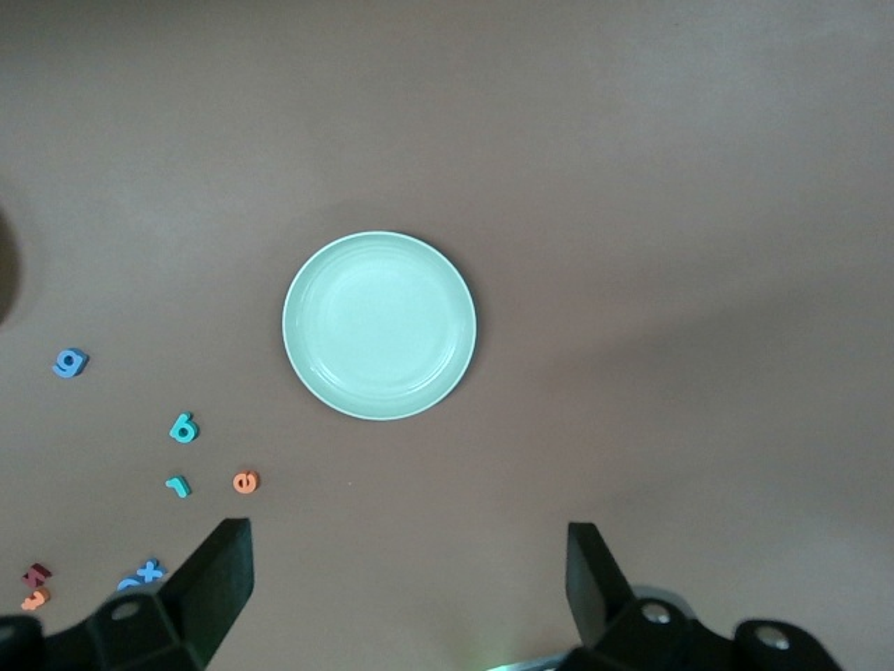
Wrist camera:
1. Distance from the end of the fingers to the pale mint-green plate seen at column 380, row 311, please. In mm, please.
421 millimetres.
